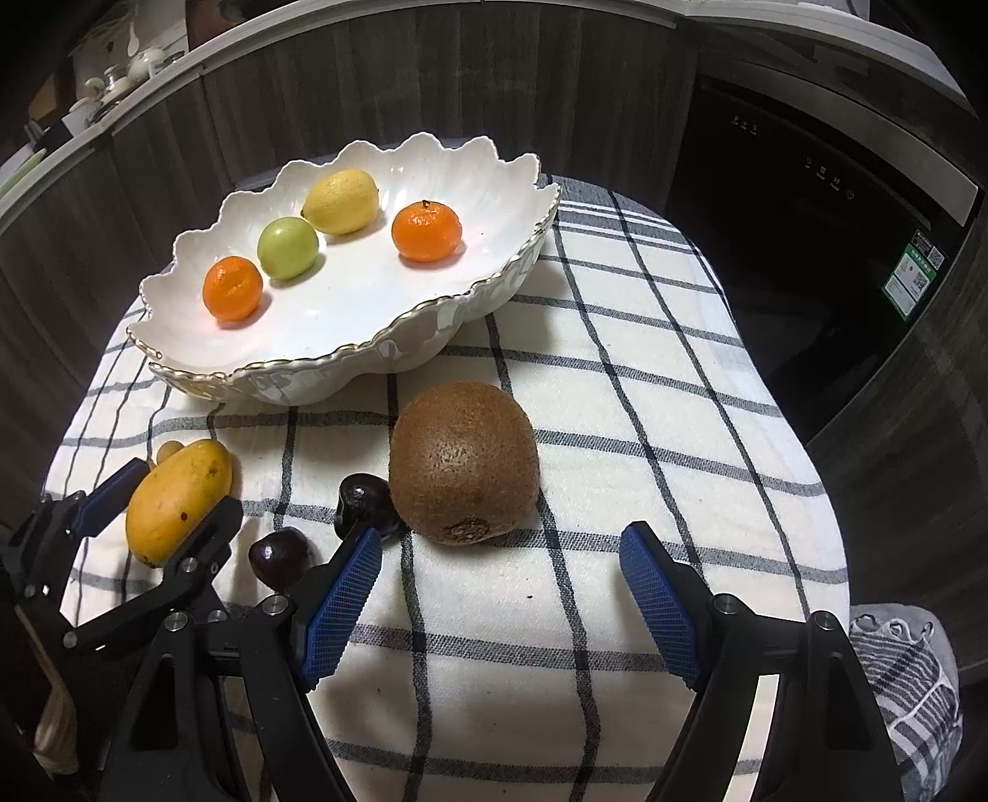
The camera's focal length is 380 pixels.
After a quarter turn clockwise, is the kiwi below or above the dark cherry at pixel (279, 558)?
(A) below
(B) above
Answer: (A)
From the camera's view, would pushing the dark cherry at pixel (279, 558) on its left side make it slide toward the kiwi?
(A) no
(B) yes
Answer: (B)
